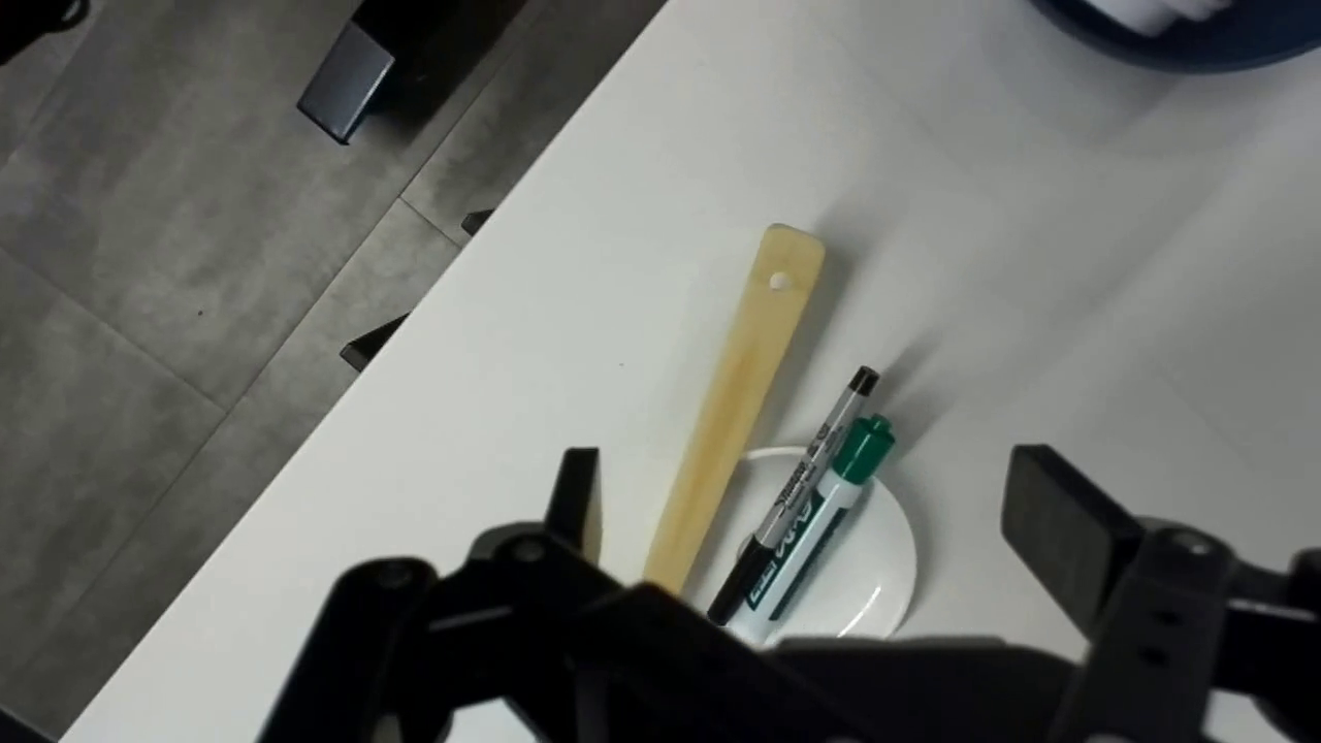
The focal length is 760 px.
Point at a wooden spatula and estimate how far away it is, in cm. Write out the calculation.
Location: (733, 392)
Opposite edges: (705, 400), (756, 419)
Size in the image = √((756 - 705)² + (419 - 400)²) = 54 px
Actual size ≈ 2.2 cm
Distance = focal length · actual size / size in the image = 760 · 2.2 / 54 = 31.0 cm
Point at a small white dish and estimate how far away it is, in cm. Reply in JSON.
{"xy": [893, 561], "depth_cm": 35.0}
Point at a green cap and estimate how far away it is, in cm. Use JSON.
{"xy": [865, 452], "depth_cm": 31.6}
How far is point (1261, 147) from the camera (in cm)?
31.1
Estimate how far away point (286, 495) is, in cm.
34.6
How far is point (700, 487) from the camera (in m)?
0.317
